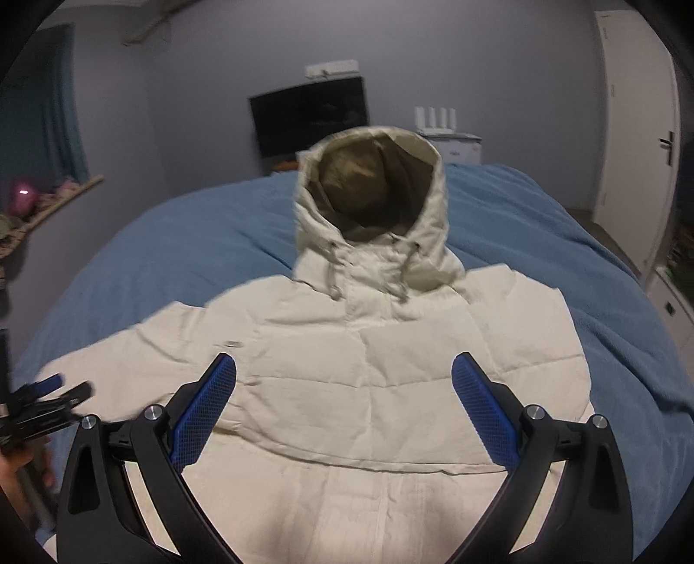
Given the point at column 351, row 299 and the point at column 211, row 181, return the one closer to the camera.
the point at column 351, row 299
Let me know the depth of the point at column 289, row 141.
~150.6cm
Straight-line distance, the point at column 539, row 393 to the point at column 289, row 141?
~174.5cm
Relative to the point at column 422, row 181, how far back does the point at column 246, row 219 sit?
~26.5cm
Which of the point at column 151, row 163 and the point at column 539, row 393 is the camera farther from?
the point at column 151, row 163
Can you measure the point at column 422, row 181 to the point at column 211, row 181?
~197.0cm
